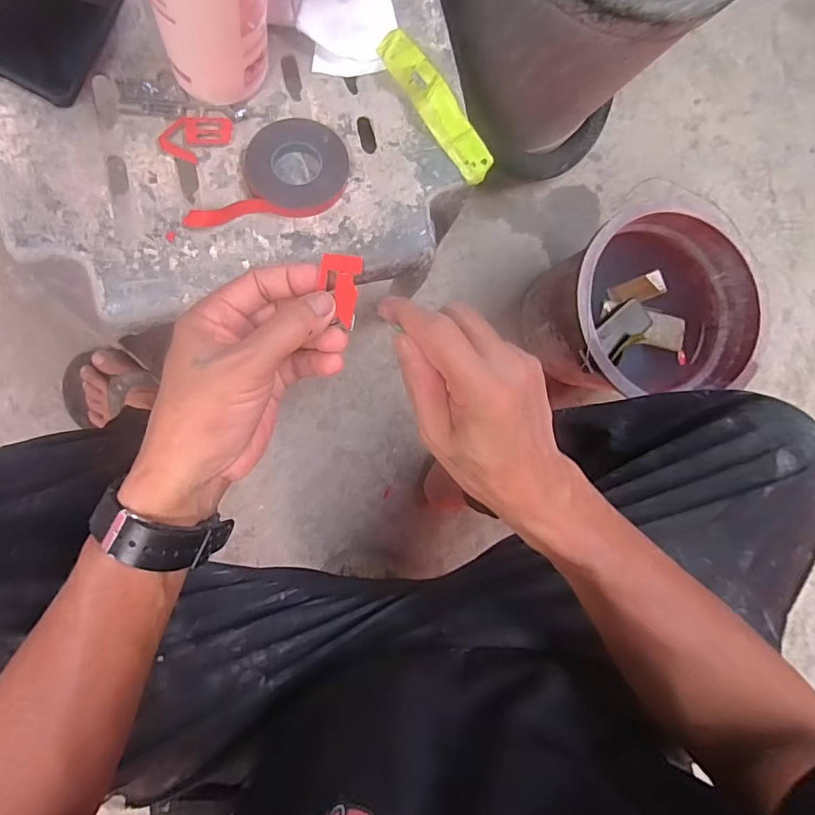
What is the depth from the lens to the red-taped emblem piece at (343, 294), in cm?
27.4
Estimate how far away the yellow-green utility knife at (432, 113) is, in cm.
41.7
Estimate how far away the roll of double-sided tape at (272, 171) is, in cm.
40.6
